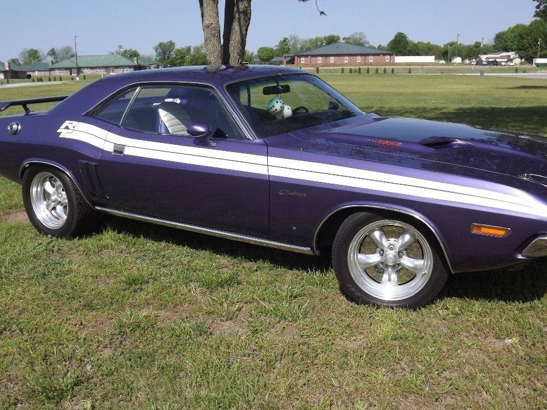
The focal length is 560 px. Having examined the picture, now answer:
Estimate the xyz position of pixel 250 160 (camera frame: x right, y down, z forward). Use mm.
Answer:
(-151, -297, 3775)

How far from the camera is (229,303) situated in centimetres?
374

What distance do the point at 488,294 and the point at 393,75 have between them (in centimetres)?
6955

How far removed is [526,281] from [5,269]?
3.88m

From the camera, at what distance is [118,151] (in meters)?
4.40

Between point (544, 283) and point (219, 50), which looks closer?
point (544, 283)

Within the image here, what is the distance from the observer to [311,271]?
4.19 metres

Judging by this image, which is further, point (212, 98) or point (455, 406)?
point (212, 98)

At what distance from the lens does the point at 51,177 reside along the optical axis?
5047mm

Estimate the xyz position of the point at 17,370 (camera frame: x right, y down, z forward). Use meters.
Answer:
(-1.39, 0.90, 3.08)

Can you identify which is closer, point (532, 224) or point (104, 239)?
point (532, 224)

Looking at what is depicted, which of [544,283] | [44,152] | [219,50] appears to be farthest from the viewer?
[219,50]

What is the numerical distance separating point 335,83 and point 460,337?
4222cm

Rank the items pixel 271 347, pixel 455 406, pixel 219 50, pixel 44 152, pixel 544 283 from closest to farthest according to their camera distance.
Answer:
pixel 455 406, pixel 271 347, pixel 544 283, pixel 44 152, pixel 219 50

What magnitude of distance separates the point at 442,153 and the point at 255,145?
123 cm

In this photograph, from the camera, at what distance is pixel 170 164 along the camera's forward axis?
13.5 ft

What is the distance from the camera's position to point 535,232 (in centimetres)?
299

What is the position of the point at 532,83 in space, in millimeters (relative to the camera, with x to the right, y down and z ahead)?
(17870, -8432, 38463)

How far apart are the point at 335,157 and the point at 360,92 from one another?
26.7 meters

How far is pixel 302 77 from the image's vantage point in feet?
15.6

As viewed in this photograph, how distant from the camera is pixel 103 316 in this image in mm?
3658

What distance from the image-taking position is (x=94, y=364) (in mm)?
3098

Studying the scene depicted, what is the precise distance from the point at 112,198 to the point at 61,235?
84cm
